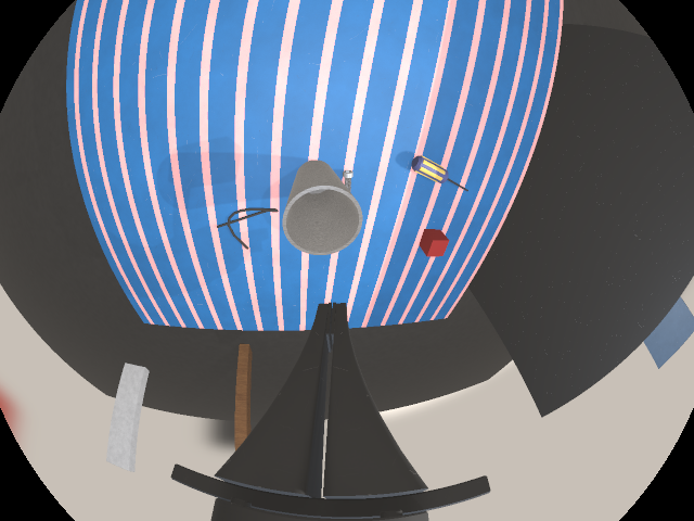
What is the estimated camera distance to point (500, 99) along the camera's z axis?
0.735ft

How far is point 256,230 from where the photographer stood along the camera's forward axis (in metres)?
0.302

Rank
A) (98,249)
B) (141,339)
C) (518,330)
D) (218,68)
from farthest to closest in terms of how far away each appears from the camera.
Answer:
(141,339) > (98,249) > (518,330) > (218,68)

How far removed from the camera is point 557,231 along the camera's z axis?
0.365 meters

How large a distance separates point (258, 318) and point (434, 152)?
409 mm

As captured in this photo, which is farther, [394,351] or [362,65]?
[394,351]

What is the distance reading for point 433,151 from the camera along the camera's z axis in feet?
0.888

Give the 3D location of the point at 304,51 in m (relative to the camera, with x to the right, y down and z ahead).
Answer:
(-0.044, -0.216, 0.172)

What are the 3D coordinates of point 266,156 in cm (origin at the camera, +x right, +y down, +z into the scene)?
(-9.3, -12.0, 24.2)

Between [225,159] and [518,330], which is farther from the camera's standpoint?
[518,330]

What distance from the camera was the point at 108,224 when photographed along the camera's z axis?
0.229 metres

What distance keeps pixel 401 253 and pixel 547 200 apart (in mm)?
390

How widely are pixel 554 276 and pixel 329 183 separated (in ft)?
1.717

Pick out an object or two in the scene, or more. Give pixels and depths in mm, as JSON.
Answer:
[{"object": "block", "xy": [434, 242], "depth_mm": 331}, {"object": "cup", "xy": [320, 211], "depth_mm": 253}, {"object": "bolt", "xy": [348, 179], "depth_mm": 271}, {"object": "screwdriver", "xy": [432, 170], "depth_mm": 266}]

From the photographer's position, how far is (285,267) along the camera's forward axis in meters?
0.352

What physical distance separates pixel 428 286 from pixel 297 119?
0.373 m

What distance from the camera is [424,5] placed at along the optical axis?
14.1cm

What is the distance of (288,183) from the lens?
270 millimetres
